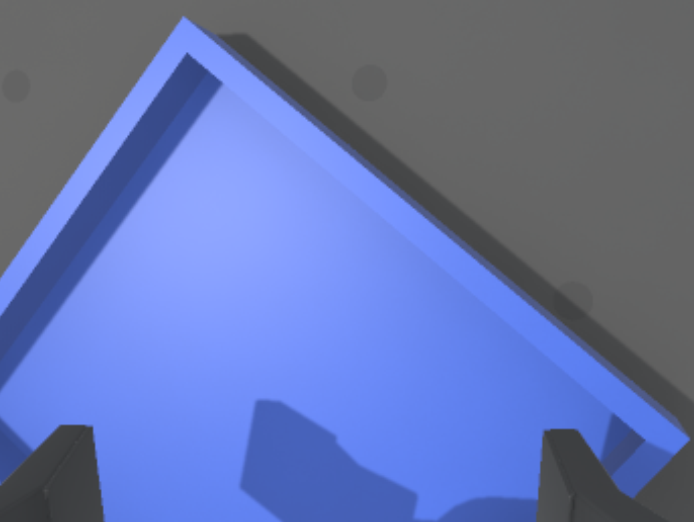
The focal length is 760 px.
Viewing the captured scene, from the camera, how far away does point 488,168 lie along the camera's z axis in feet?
0.492

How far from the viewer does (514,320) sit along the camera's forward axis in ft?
0.444

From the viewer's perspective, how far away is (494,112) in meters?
0.149

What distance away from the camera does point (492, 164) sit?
0.150 m

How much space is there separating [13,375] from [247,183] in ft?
0.239

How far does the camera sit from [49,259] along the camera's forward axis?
0.164 m

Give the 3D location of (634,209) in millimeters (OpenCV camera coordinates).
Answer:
(54, -10, 143)

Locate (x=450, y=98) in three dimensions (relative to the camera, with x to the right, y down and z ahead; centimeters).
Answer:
(2.1, -3.3, 15.2)

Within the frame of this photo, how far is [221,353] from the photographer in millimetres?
164

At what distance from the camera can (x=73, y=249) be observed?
16.9 cm

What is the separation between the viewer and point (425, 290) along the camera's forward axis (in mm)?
151
